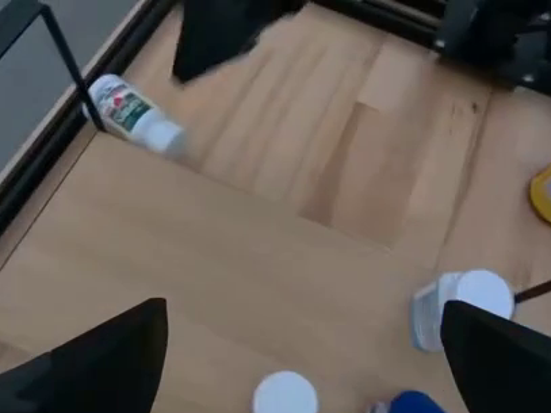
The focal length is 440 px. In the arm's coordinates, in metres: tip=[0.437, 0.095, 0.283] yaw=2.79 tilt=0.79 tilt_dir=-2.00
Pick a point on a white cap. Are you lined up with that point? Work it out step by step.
White cap: at (284, 397)
Going straight down, the gripper lands at: (272, 397)
Error right in the picture ≈ 0.008 m
Error up in the picture ≈ 0.000 m
Picture right, in the arm's axes = (cos(yaw), sin(yaw)) = (cos(2.79), sin(2.79)) = (-0.939, 0.344)
Picture up, in the arm's axes = (-sin(yaw), cos(yaw)) = (-0.344, -0.939)
Move = error right × picture right + error up × picture up = 0.008 × (-0.939, 0.344) + 0.000 × (-0.344, -0.939) = (-0.008, 0.003) m
Goal = tip + move = (0.437, 0.095) + (-0.008, 0.003) = (0.429, 0.098) m
Length of the move = √((-0.008)² + 0.003²) = 0.009 m
Lined up (within 0.02 m)? 0.009 < 0.02, so yes
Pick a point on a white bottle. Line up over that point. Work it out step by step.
White bottle: at (137, 121)
Going straight down, the gripper lands at: (272, 397)
Error right in the picture ≈ -0.122 m
Error up in the picture ≈ 0.250 m
Picture right, in the arm's axes = (cos(yaw), sin(yaw)) = (cos(2.79), sin(2.79)) = (-0.939, 0.344)
Picture up, in the arm's axes = (-sin(yaw), cos(yaw)) = (-0.344, -0.939)
Move = error right × picture right + error up × picture up = -0.122 × (-0.939, 0.344) + 0.250 × (-0.344, -0.939) = (0.029, -0.277) m
Goal = tip + move = (0.437, 0.095) + (0.029, -0.277) = (0.466, -0.182) m
Length of the move = √(0.029² + (-0.277)²) = 0.279 m
Lined up before moving (within 0.02 m)? 0.279 ≥ 0.02, so no
